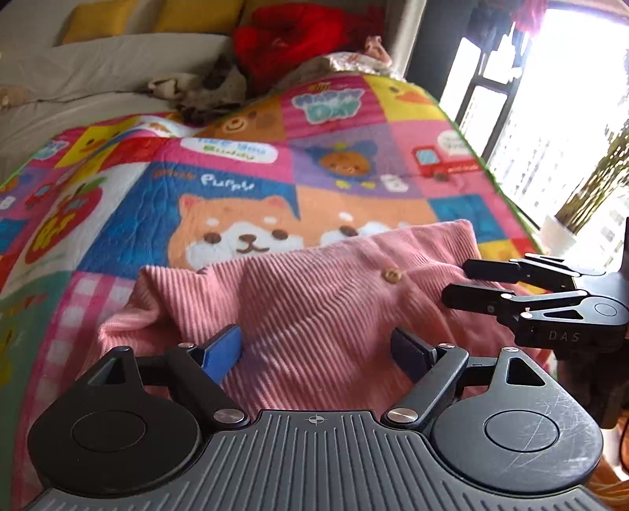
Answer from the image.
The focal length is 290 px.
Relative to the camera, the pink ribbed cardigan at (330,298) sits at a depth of 15 cm.
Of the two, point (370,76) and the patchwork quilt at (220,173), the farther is point (370,76).
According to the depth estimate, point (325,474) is 4 cm from the camera.
